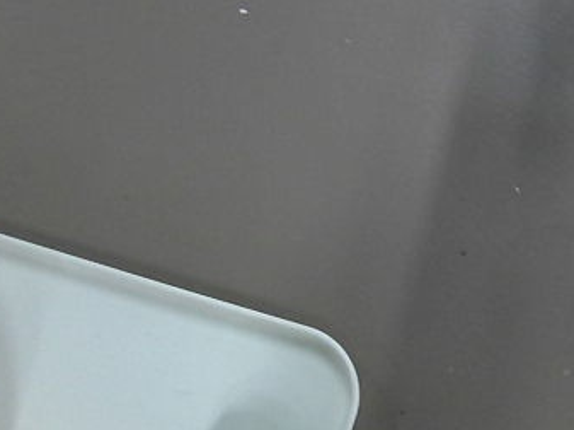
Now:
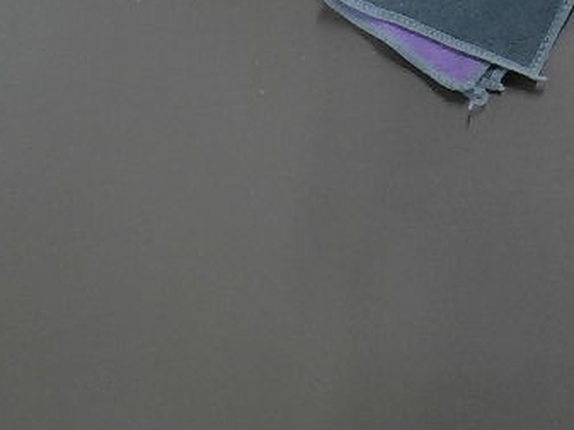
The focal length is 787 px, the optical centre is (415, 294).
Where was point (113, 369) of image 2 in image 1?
out of view
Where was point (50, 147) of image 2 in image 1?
out of view
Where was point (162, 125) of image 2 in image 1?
out of view
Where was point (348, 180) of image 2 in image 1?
out of view
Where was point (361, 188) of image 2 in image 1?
out of view
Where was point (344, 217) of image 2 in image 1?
out of view
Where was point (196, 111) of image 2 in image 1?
out of view
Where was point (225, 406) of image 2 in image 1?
out of view
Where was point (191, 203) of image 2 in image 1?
out of view
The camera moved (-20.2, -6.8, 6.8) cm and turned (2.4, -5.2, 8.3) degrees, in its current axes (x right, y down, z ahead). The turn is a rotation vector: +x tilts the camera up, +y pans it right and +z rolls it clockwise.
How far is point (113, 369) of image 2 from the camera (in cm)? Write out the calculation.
Match in image 1: out of view, so can't triangulate
Depth ≈ 42.0 cm
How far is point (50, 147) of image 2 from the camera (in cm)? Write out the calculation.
Match in image 1: out of view, so can't triangulate
Depth ≈ 45.5 cm
